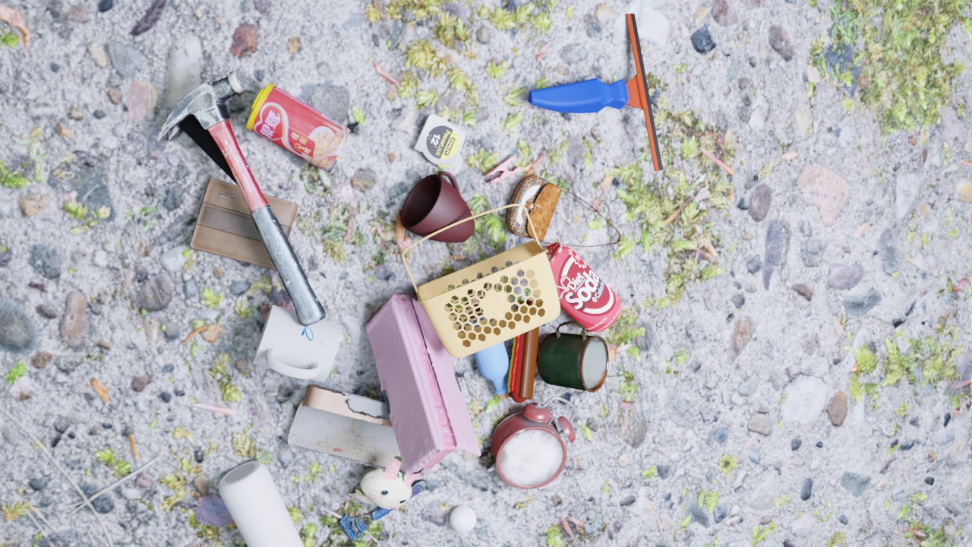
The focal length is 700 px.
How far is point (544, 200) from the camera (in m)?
1.042
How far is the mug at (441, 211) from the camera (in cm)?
99.4
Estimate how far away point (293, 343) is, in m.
0.893
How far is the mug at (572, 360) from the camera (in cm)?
105.0
